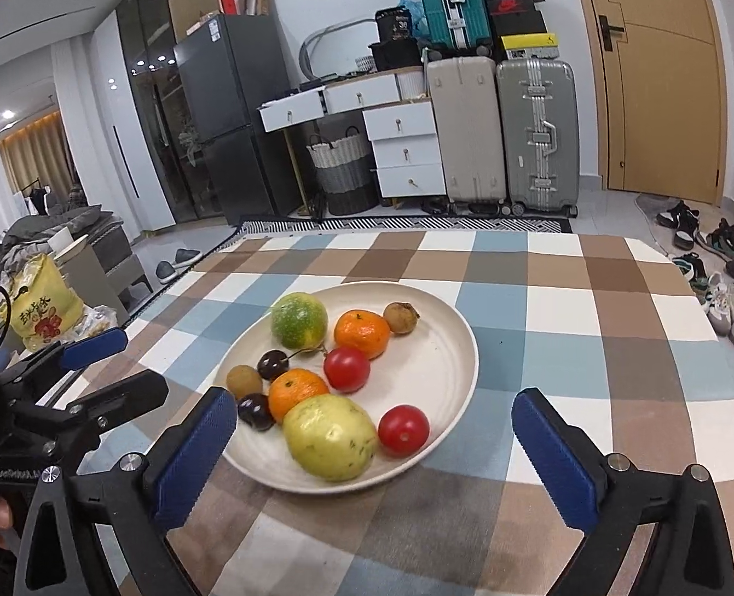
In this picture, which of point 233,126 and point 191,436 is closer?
point 191,436

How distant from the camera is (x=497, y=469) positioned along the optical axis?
16.5 centimetres

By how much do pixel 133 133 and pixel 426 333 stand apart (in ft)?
11.30

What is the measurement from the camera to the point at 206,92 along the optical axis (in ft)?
5.62

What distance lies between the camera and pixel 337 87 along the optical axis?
1477 millimetres

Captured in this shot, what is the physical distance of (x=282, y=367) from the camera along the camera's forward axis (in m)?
0.25

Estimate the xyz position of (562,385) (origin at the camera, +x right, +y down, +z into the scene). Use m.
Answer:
(0.135, 0.061, 0.198)

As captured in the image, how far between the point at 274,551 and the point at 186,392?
18.2 centimetres

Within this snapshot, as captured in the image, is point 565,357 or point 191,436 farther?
point 565,357

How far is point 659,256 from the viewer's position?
0.900 ft

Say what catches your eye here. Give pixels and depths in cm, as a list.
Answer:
- checked tablecloth (605, 358): 20.2 cm
- cherry tomato (404, 430): 17.2 cm
- plate (460, 336): 23.9 cm
- green-mottled round fruit (300, 321): 26.2 cm

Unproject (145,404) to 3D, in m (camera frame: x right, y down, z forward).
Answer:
(-0.103, 0.050, 0.126)

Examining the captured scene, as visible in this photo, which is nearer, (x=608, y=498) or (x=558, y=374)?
(x=608, y=498)

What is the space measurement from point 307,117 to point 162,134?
162.5 cm

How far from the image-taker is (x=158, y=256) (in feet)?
7.42

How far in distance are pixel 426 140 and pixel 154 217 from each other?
112.01 inches

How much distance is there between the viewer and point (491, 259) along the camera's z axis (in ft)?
1.16

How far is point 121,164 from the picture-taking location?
2.62 metres
